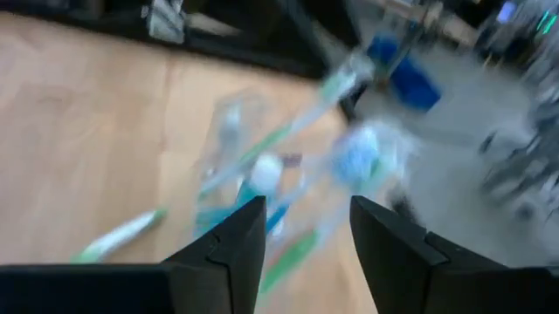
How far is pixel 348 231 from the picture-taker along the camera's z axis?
1.084 ft

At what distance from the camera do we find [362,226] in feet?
0.30

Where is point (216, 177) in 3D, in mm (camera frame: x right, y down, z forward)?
(-71, 21, 310)

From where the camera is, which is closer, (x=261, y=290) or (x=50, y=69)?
(x=261, y=290)

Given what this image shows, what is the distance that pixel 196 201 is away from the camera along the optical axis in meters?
0.28

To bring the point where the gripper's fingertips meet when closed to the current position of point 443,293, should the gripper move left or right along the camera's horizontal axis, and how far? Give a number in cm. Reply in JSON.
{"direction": "right", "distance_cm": 2.1}

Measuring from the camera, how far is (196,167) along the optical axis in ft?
1.02

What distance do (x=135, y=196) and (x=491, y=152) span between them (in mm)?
3545

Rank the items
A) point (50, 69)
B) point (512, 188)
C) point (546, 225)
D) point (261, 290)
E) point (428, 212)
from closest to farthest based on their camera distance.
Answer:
1. point (261, 290)
2. point (50, 69)
3. point (428, 212)
4. point (546, 225)
5. point (512, 188)

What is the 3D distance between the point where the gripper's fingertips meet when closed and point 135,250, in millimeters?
186

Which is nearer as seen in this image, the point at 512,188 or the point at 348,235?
the point at 348,235

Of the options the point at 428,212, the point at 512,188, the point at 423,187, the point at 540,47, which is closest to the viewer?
the point at 428,212

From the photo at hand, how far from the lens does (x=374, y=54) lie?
3086 mm

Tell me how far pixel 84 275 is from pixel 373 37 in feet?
13.41

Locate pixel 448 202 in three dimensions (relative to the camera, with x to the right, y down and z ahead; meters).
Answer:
(1.209, 0.322, 2.013)

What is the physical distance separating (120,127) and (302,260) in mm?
240

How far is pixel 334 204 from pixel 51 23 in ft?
1.46

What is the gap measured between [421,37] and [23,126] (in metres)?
3.07

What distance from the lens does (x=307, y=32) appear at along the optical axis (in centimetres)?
13.4

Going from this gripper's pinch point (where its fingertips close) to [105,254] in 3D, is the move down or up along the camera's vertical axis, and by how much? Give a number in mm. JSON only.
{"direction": "down", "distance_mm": 56}

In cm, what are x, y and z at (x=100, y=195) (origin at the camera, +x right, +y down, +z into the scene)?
(-16.1, 3.4, 24.8)

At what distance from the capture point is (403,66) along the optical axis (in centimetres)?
293.3

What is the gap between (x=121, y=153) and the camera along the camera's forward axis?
28.5cm

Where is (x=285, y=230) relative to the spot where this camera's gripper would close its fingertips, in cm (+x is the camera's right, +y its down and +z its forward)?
(-0.6, 5.9, 18.9)

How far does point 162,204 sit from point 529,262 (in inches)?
100.03

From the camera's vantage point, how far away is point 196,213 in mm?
273

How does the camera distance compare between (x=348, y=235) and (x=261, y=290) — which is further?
(x=348, y=235)
